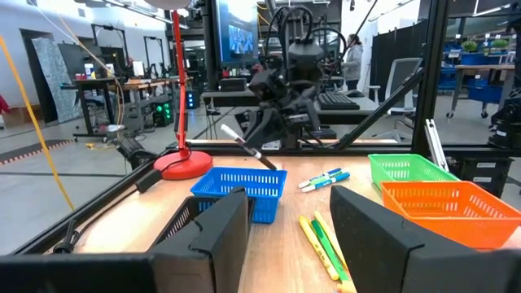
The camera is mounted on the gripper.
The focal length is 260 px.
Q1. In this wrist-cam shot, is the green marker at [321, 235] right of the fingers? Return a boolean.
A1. true

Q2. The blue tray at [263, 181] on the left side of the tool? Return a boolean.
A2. true

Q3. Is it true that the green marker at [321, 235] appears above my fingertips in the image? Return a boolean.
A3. false

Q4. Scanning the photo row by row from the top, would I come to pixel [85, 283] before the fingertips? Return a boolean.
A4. false

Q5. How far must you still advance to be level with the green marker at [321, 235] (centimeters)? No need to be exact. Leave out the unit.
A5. 23

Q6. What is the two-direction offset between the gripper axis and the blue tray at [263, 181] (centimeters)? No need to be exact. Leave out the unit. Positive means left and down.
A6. (1, 18)

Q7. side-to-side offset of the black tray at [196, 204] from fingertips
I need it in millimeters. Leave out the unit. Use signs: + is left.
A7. 116

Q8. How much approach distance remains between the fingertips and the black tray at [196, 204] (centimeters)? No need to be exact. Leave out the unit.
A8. 27

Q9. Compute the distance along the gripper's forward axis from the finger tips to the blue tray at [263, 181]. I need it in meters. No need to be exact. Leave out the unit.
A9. 0.37

